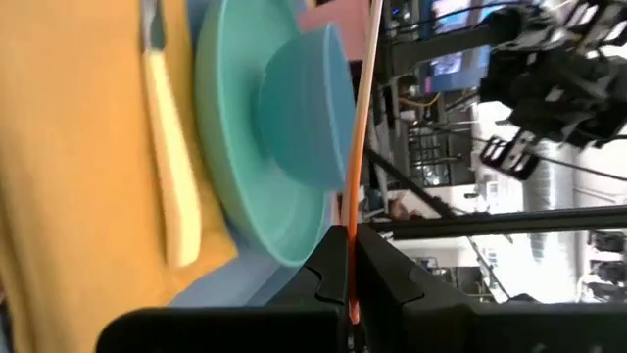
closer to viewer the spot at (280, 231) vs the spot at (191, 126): The spot at (191, 126)
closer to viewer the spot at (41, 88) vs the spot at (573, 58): The spot at (41, 88)
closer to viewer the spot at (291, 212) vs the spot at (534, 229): The spot at (291, 212)
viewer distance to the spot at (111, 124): 13.8 centimeters
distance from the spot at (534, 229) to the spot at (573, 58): 40.8 centimeters
